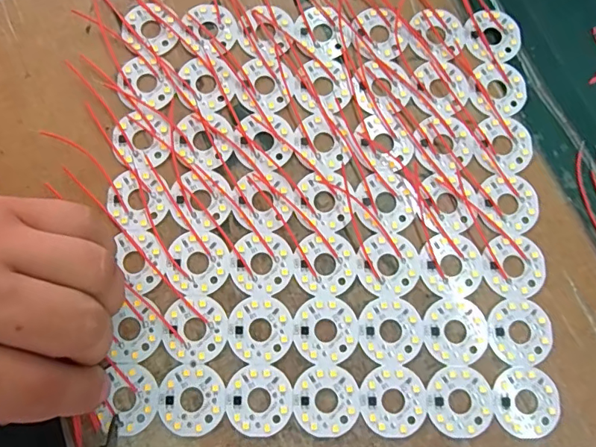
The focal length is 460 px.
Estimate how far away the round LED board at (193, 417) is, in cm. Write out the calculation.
Endpoints: (189, 364), (189, 437)
Physical span ≈ 3.3 cm
Apparent span = 437 - 364 = 73 px
Depth = focal length × physical span / apparent span = 460 × 3.3 / 73 = 20.8 cm
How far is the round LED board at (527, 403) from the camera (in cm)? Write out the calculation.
Endpoints: (526, 367), (526, 440)
Physical span ≈ 3.4 cm
Apparent span = 440 - 367 = 73 px
Depth = focal length × physical span / apparent span = 460 × 3.4 / 73 = 21.4 cm
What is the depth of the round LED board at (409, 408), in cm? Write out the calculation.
Endpoints: (393, 366), (393, 438)
Physical span ≈ 3.3 cm
Apparent span = 438 - 366 = 72 px
Depth = focal length × physical span / apparent span = 460 × 3.3 / 72 = 21.1 cm
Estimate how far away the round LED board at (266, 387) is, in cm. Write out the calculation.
Endpoints: (260, 364), (260, 438)
Physical span ≈ 3.4 cm
Apparent span = 438 - 364 = 74 px
Depth = focal length × physical span / apparent span = 460 × 3.4 / 74 = 21.1 cm
